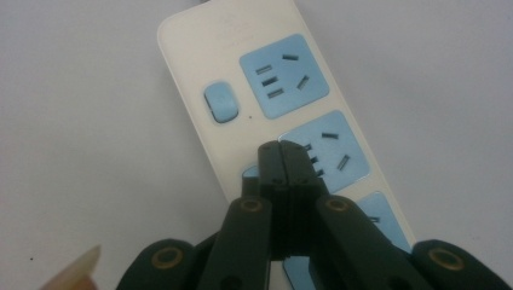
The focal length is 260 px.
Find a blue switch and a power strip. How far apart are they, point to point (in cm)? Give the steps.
Blue switch: pixel (219, 97), depth: about 12.0 cm
Power strip: pixel (260, 93), depth: about 12.3 cm
Difference in the image plane: about 1.9 cm
Depth difference = 12.3 - 12.0 = 0.3 cm
Straight-line distance = sqrt(difference in the image plane^2 + depth difference^2) = sqrt(1.9^2 + 0.3^2) = 1.9 cm
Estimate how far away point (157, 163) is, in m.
0.145
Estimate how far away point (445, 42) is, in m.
0.166
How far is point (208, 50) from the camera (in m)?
0.125
